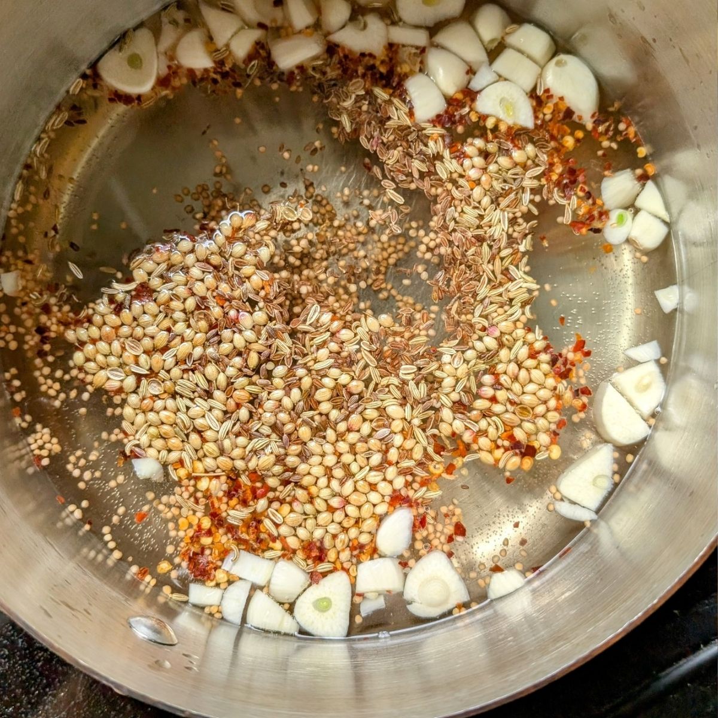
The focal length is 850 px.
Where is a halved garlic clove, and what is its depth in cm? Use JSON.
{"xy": [434, 586], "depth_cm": 20.0}
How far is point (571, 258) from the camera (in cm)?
20.6
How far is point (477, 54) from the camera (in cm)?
19.9
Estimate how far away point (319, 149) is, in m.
0.204
